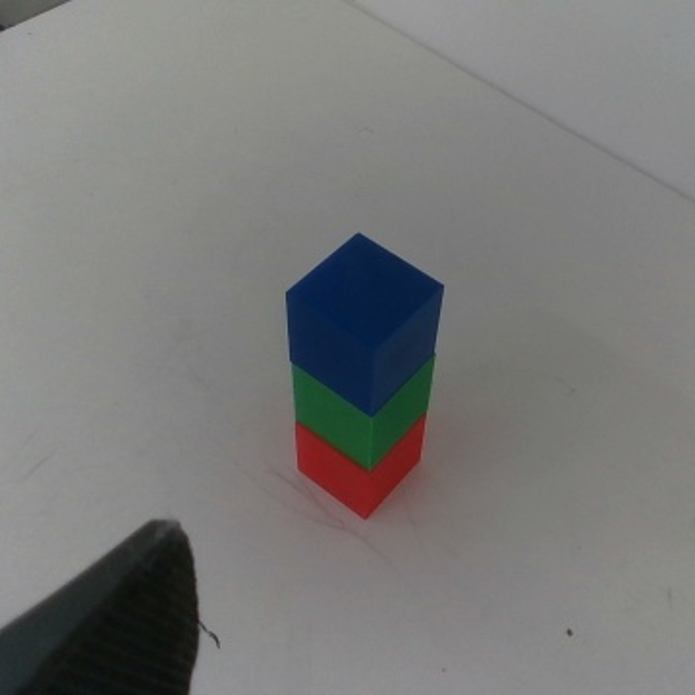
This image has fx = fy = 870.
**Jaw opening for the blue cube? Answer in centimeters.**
6.8 centimeters

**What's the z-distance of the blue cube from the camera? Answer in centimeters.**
36.6 centimeters

